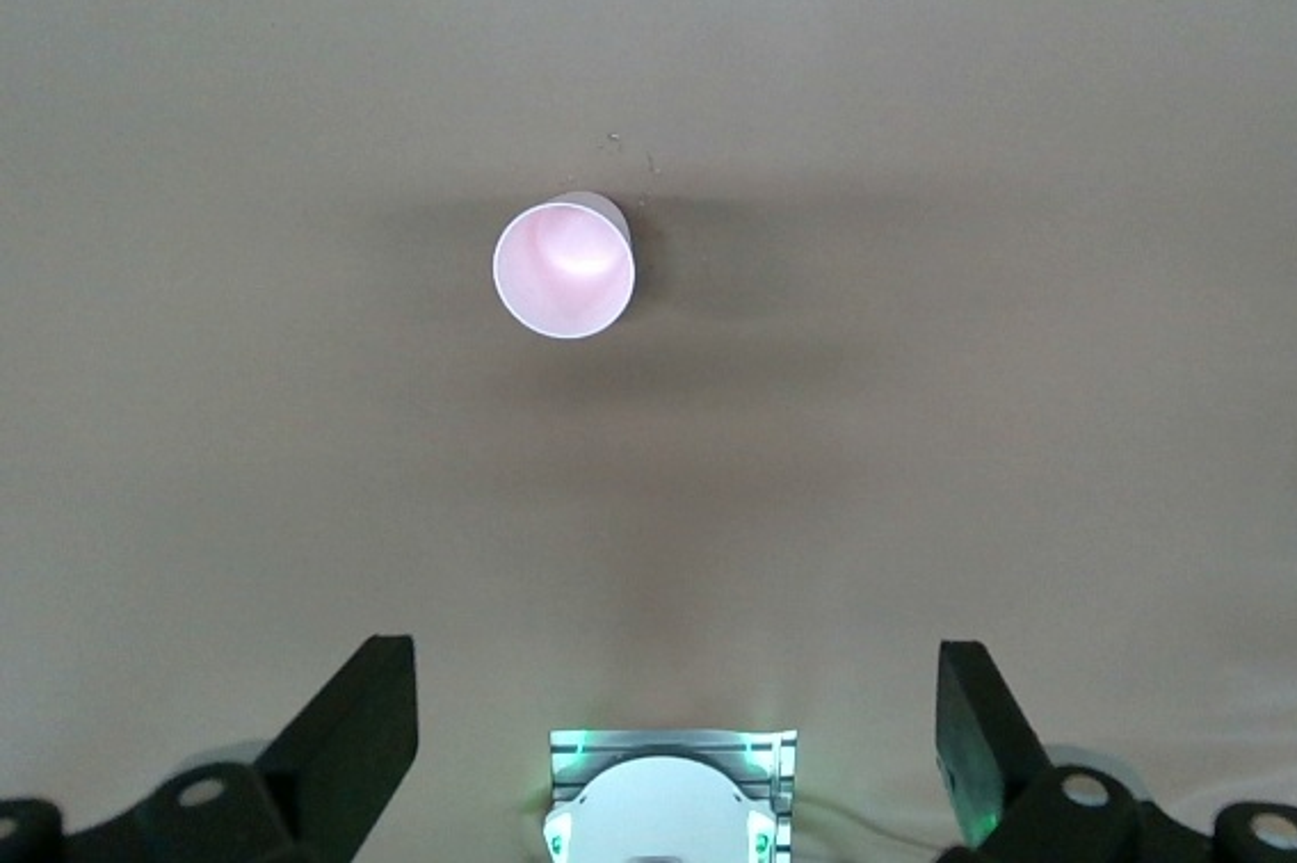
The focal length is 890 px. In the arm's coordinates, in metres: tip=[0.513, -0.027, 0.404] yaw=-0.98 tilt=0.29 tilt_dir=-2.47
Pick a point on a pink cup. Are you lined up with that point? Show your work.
Pink cup: pixel (565, 256)
Where the gripper would land: (701, 178)
Error right in the image: about -0.086 m
Error up in the image: about -0.044 m
Image right, in the arm's axes = (cos(yaw), sin(yaw)) = (cos(-0.98), sin(-0.98)) = (0.557, -0.830)
Image up, in the arm's axes = (-sin(yaw), cos(yaw)) = (0.830, 0.557)
Move = error right * image right + error up * image up = -0.086 * (0.557, -0.830) + (-0.044) * (0.830, 0.557) = (-0.084, 0.047) m
New position = tip + move = (0.513, -0.027) + (-0.084, 0.047) = (0.429, 0.020) m
Length of the move = sqrt((-0.084)^2 + 0.047^2) = 0.096 m
Lined up (within 0.02 m)? 0.096 >= 0.02, so no
